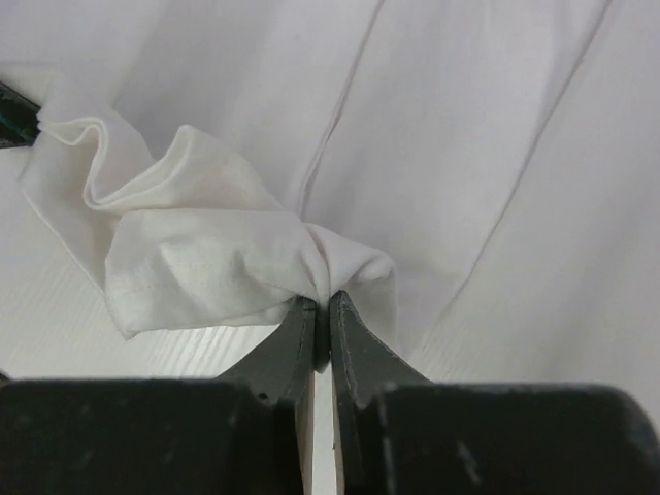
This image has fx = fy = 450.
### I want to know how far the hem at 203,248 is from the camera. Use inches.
About 5.4 inches from the camera.

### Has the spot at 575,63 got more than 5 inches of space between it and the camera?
yes

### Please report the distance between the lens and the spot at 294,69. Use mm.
The depth is 257 millimeters.

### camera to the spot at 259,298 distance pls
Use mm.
The spot at 259,298 sits about 141 millimeters away.

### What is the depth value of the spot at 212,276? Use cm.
About 13.8 centimeters from the camera.

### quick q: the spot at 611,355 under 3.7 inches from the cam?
no

